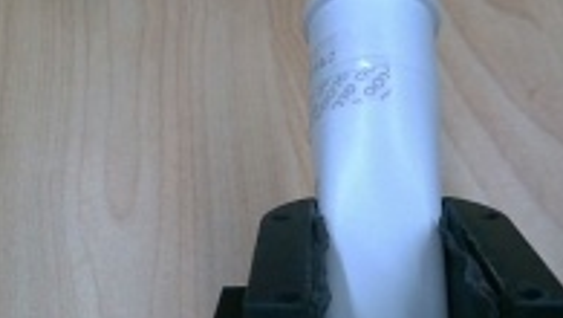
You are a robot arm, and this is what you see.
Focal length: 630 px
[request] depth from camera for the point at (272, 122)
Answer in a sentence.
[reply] From where the picture was taken, the point at (272, 122) is about 0.181 metres away.
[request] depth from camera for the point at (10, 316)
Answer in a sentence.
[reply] From where the picture was taken, the point at (10, 316) is about 0.153 metres away.
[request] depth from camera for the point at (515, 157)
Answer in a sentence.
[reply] From where the picture was taken, the point at (515, 157) is about 0.173 metres away.
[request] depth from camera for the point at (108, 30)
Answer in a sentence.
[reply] From where the picture was taken, the point at (108, 30) is about 0.200 metres away.
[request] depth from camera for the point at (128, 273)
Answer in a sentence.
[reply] From where the picture was taken, the point at (128, 273) is about 0.158 metres away.
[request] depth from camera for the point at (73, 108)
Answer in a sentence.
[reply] From where the picture was taken, the point at (73, 108) is about 0.184 metres away.
